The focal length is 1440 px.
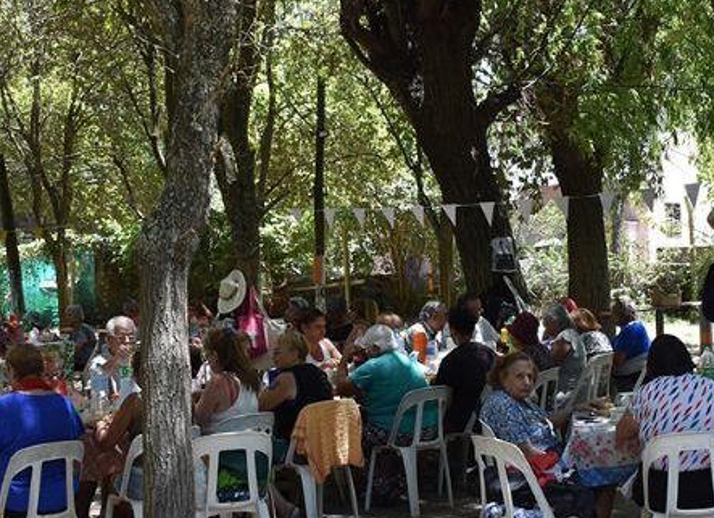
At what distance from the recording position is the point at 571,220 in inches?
682

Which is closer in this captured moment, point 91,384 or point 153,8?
point 153,8

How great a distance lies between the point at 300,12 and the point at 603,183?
7.96 m

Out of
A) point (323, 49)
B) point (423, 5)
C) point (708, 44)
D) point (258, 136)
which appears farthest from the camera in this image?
point (258, 136)

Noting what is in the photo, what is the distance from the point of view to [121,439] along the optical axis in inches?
328

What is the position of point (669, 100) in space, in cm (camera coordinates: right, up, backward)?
(329, 167, -1503)

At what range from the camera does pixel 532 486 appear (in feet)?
22.9

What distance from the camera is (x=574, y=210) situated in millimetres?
17231

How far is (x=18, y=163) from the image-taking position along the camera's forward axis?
112 ft

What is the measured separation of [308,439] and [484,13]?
8417mm

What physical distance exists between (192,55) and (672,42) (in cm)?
880

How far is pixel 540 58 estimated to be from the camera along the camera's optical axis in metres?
15.1

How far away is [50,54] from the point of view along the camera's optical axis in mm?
25163

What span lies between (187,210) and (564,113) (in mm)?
9529

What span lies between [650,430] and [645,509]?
40 centimetres

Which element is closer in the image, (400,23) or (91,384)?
(91,384)

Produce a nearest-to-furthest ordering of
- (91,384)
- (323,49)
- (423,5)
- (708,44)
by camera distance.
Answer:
(91,384) → (423,5) → (708,44) → (323,49)

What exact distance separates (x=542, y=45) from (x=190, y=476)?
954 centimetres

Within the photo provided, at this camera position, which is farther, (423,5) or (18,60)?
(18,60)

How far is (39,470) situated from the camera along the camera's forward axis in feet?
24.5

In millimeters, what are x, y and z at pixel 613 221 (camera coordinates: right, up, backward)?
(5276, 765, -29446)

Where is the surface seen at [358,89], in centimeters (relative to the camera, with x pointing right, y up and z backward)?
(4, 333, -2849)

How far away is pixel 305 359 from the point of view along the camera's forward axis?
9616mm
